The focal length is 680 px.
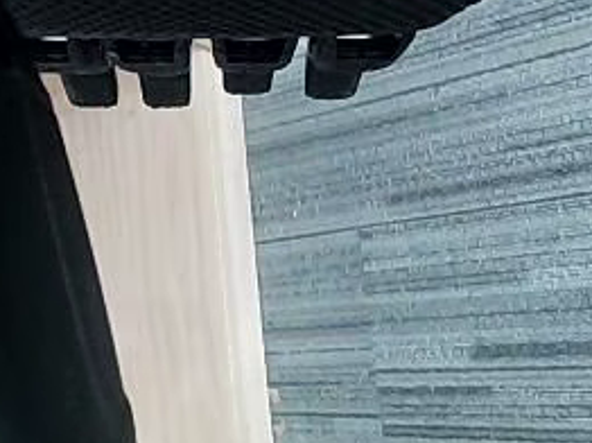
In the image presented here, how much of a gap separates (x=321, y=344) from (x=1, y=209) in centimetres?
65.2

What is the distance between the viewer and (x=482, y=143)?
0.629m

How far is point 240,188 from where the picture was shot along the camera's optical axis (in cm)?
72.7

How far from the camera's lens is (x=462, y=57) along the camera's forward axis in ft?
2.098

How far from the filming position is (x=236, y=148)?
73.0 cm

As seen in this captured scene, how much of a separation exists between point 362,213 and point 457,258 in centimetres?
10.0

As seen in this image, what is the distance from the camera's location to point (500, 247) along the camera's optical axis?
0.618 meters

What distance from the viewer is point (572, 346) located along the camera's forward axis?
0.588 metres

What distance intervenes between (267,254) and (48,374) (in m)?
0.664

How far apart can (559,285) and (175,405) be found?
38.8 centimetres

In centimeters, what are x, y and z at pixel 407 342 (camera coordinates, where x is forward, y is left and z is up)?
(65.4, -10.2, -11.3)

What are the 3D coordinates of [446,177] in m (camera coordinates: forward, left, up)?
(0.643, -0.133, 0.040)

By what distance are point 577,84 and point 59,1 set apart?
590mm

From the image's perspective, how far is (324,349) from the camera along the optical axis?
69.4 centimetres

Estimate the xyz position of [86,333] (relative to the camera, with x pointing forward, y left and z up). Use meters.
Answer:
(0.072, 0.023, -0.012)

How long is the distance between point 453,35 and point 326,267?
246 mm

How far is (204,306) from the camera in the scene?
2.291ft

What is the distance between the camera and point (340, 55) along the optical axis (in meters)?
0.128
